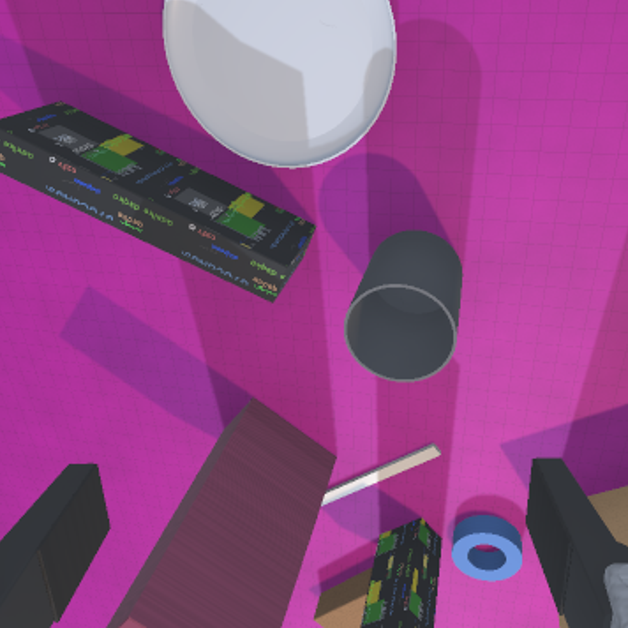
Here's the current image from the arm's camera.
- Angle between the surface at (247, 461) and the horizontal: 90 degrees
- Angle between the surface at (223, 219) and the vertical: 0 degrees
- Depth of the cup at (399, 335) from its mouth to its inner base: 7.9 cm
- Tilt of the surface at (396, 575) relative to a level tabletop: 90 degrees
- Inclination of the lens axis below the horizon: 57 degrees
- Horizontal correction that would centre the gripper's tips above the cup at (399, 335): 8.9 cm
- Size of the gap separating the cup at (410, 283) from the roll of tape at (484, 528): 19.8 cm
